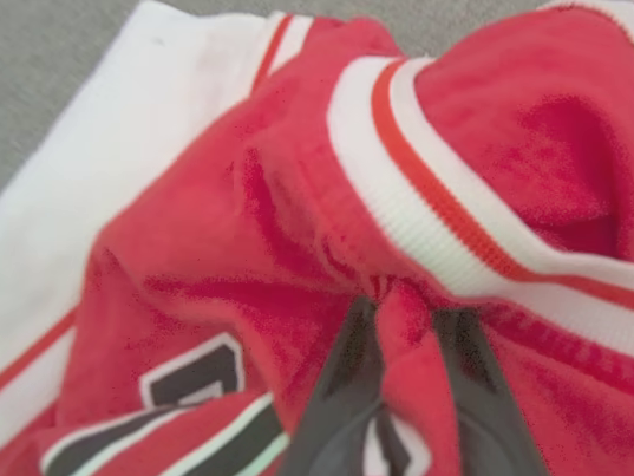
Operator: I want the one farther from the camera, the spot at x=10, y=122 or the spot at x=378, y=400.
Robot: spot at x=10, y=122
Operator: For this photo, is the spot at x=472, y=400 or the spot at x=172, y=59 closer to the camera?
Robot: spot at x=472, y=400
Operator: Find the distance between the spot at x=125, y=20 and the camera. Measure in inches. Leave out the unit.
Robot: 8.5
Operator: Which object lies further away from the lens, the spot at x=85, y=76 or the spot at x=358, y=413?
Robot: spot at x=85, y=76
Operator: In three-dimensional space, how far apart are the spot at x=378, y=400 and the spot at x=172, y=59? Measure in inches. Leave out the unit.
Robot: 5.8
